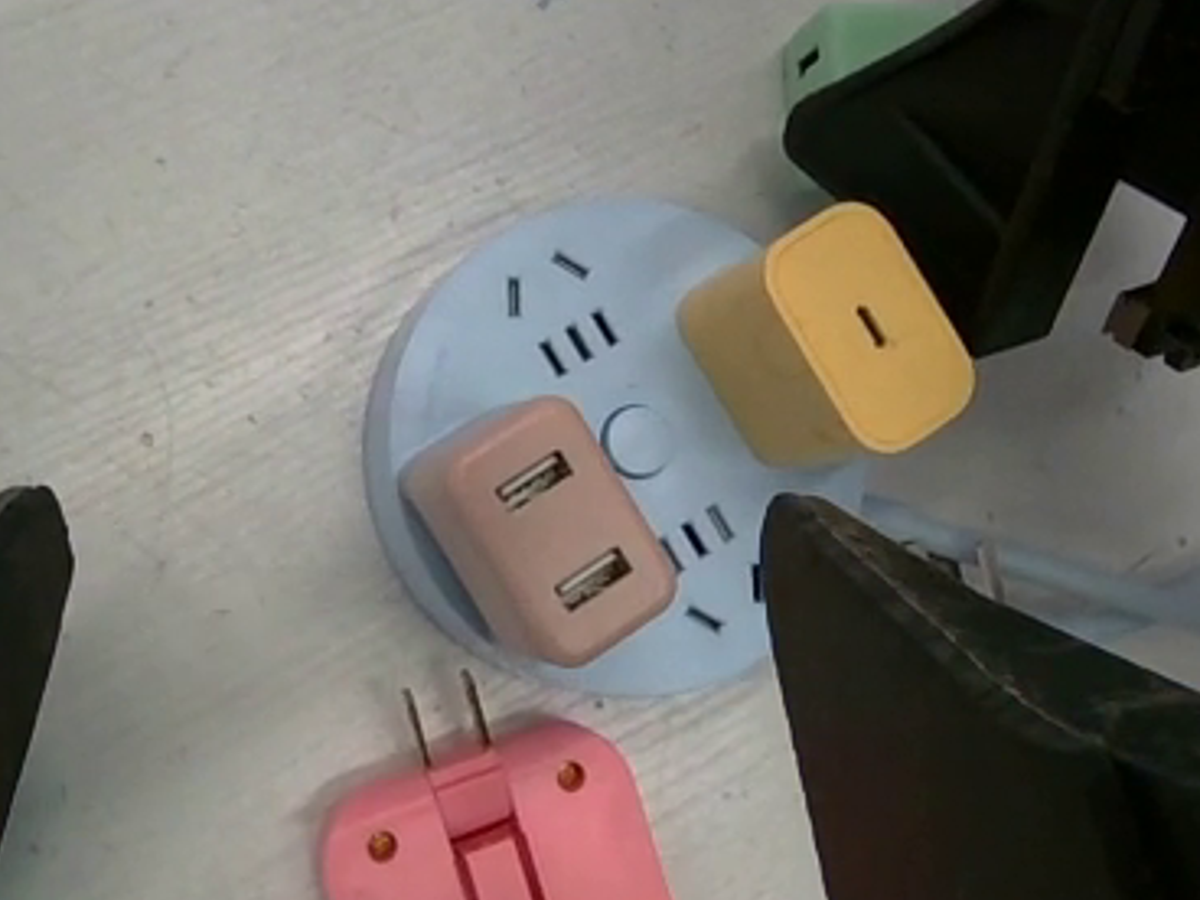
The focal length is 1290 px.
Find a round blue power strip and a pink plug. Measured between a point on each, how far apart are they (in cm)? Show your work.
Round blue power strip: pixel (562, 304), depth ≈ 25.5 cm
Pink plug: pixel (497, 888), depth ≈ 24.9 cm
Difference across the image ≈ 11.5 cm
Depth difference = 25.5 - 24.9 = 0.6 cm
Straight-line distance = √(difference across the image² + depth difference²) = √(11.5² + 0.6²) = 11.5 cm
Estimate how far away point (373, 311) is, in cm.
27.6
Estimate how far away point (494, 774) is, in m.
0.251
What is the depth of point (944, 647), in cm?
9.5
